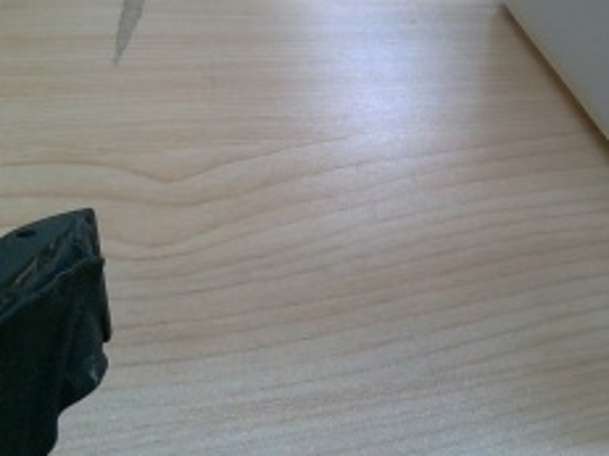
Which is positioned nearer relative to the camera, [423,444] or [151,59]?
[423,444]

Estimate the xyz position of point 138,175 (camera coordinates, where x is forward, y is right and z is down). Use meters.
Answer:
(0.173, -0.049, -0.016)

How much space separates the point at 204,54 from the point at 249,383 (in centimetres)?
13.7

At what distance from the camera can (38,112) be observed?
0.19m

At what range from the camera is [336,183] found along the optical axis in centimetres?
17.3

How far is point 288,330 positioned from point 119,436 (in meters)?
0.04

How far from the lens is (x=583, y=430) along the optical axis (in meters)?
0.12

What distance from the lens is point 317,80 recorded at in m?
0.21

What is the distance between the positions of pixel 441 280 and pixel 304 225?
0.04m

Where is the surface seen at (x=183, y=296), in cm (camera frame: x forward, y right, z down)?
(14.4, -3.0, 1.7)

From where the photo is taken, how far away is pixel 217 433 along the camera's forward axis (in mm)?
121

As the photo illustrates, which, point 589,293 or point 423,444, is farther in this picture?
point 589,293

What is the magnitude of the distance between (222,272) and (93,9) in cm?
15.1

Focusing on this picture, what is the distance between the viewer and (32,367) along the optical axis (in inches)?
2.81

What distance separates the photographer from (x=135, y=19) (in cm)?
23.5

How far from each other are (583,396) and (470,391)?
0.086 ft

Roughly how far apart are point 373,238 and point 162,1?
15.5 centimetres

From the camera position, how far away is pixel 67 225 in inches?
3.18

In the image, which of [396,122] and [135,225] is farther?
[396,122]

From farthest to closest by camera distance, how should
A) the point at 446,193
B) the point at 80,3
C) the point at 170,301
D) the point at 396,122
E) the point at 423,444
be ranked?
the point at 80,3 > the point at 396,122 > the point at 446,193 > the point at 170,301 > the point at 423,444

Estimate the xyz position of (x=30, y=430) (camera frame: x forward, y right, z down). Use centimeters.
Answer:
(7.2, -3.4, 2.5)

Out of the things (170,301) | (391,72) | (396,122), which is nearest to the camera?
(170,301)

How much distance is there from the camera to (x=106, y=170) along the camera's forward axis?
0.17 meters
